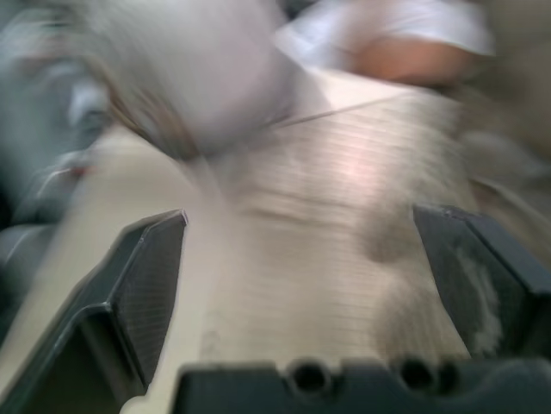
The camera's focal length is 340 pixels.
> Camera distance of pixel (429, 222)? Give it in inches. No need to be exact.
About 4 inches.
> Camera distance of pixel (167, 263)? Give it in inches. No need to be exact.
About 3 inches.
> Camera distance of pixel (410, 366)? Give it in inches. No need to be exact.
About 2 inches.
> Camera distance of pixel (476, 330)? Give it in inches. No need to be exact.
About 3 inches.
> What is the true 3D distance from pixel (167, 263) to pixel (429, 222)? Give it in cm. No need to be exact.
Just about 7 centimeters.
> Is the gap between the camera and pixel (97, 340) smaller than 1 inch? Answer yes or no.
no
